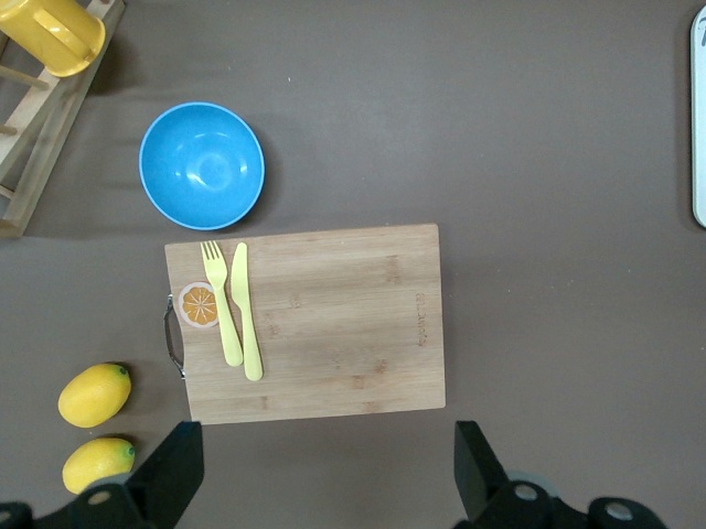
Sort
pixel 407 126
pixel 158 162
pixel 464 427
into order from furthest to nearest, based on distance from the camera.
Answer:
1. pixel 407 126
2. pixel 158 162
3. pixel 464 427

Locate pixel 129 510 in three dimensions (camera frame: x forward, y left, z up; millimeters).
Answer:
(99, 53, -56)

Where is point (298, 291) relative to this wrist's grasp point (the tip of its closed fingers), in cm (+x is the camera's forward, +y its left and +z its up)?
(35.8, 6.1, 3.5)

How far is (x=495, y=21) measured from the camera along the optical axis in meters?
0.488

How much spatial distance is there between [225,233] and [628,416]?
0.580m

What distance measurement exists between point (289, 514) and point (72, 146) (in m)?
0.552

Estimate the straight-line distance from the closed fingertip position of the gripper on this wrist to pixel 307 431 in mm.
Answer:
435

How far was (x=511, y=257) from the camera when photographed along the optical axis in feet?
1.746

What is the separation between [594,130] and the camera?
1.667 ft

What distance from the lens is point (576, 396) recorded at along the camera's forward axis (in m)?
0.563

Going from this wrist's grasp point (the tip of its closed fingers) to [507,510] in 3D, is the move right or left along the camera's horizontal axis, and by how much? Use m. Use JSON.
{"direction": "right", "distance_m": 0.045}

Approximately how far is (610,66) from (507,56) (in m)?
0.122

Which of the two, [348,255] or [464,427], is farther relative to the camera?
[348,255]

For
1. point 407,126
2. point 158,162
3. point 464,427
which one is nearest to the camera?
point 464,427

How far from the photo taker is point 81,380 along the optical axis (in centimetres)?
50.9

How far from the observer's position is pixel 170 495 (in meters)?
0.125

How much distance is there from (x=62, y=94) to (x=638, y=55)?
2.162 feet

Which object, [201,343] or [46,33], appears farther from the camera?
[201,343]

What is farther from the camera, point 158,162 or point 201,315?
point 201,315

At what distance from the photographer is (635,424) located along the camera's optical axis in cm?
57.1

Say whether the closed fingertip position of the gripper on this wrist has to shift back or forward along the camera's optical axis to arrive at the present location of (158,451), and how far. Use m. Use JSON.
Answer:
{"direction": "back", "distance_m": 0.037}

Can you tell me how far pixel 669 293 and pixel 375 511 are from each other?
0.484 metres

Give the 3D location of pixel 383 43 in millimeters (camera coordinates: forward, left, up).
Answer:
(490, -31, 261)

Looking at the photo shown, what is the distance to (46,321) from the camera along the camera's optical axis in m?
0.540

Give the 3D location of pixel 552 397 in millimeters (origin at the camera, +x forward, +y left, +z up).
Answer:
(563, -259, -170)

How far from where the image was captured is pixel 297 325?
53.0cm

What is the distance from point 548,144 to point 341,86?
0.257 meters
